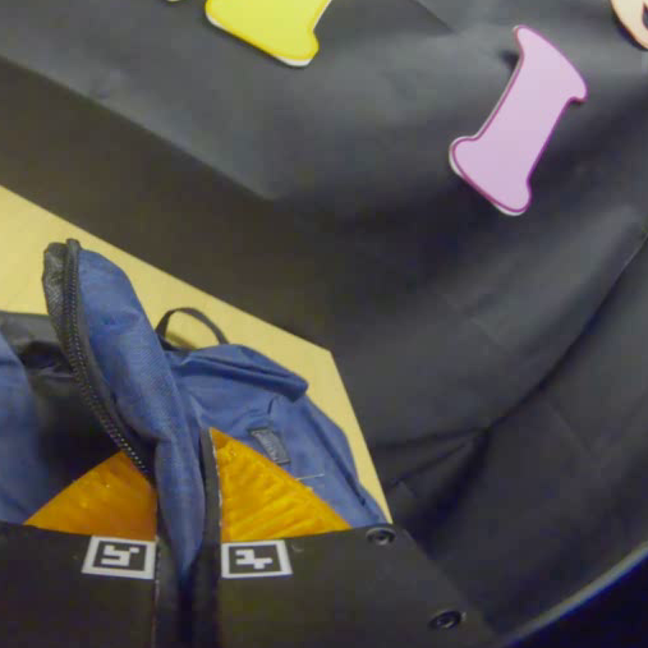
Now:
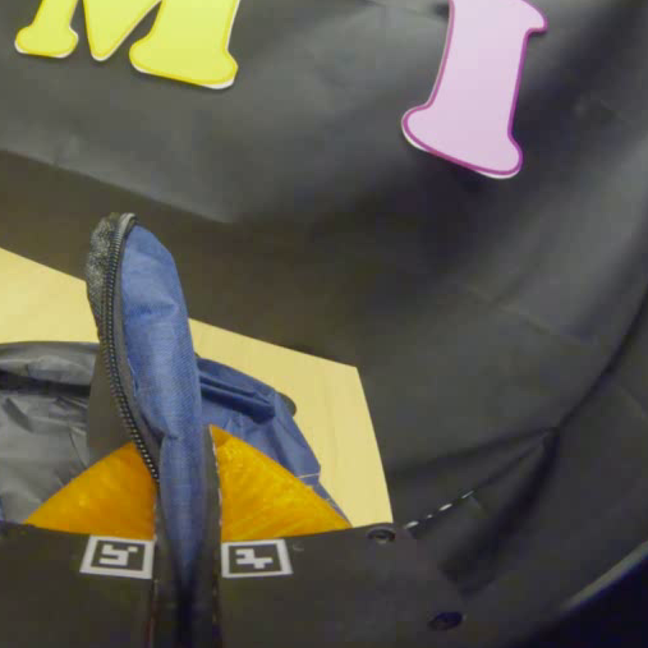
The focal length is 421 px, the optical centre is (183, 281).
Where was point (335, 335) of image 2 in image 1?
[314, 319]
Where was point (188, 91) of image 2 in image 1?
[260, 58]
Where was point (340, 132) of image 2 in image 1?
[394, 140]
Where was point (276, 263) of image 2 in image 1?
[295, 246]
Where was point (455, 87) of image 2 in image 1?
[500, 129]
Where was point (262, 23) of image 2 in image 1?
[352, 16]
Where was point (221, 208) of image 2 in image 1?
[261, 184]
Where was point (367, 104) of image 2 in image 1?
[425, 121]
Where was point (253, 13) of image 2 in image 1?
[347, 4]
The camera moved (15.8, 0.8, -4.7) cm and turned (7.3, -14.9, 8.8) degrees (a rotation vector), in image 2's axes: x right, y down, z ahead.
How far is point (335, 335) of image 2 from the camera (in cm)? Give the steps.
In image 1: (314, 319)
Lens distortion: too large to triangulate
Depth ~ 57.6 cm
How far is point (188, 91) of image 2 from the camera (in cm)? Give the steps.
In image 1: (260, 58)
Lens distortion: too large to triangulate
Depth ~ 48.9 cm
